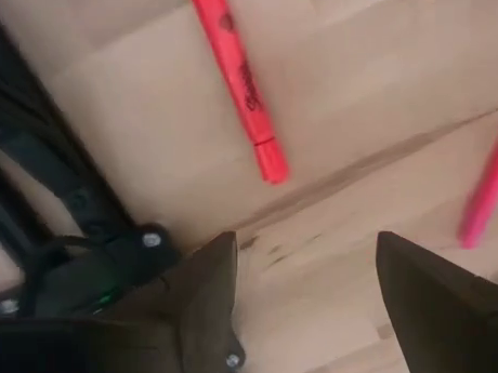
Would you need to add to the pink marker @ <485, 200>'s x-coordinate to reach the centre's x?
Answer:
no
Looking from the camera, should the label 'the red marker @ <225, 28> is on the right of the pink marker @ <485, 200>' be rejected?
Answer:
yes
